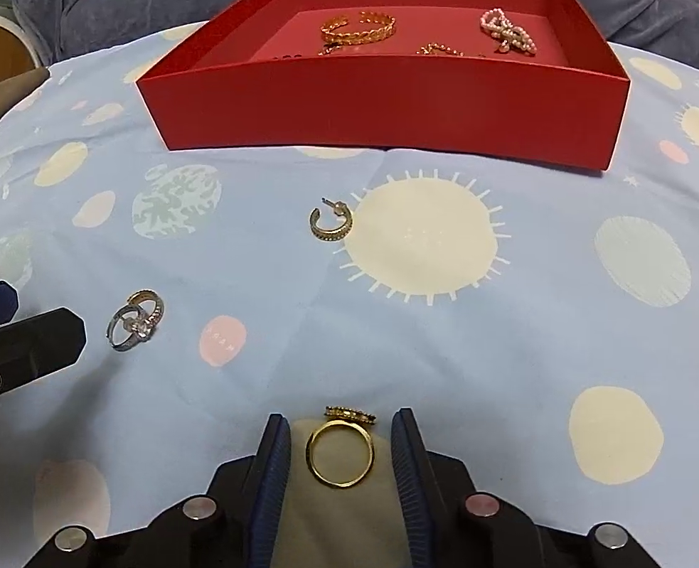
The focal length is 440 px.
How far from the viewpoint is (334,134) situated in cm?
20.5

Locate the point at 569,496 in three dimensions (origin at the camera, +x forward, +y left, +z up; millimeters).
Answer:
(104, -64, -60)

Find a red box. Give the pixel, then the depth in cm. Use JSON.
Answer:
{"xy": [388, 109], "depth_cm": 18.6}

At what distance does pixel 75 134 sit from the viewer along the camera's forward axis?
278mm

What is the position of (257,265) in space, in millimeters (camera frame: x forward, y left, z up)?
(170, 36, 7)

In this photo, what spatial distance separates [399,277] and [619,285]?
0.284 ft

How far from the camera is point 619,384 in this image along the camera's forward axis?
0.122 m

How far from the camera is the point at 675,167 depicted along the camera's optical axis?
0.182 m

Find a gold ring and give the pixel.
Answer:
(340, 451)

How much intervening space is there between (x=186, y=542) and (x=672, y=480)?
0.446 feet

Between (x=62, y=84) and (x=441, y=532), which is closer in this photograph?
(x=441, y=532)

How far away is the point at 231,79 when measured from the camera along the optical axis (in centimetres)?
18.8

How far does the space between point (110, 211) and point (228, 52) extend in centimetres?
15.0

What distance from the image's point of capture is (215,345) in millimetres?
150

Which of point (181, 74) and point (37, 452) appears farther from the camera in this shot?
point (181, 74)

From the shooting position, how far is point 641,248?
154 millimetres

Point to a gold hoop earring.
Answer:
(331,221)

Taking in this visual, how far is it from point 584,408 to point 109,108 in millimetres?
366

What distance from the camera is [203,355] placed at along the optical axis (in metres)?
0.148

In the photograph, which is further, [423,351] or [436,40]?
[436,40]
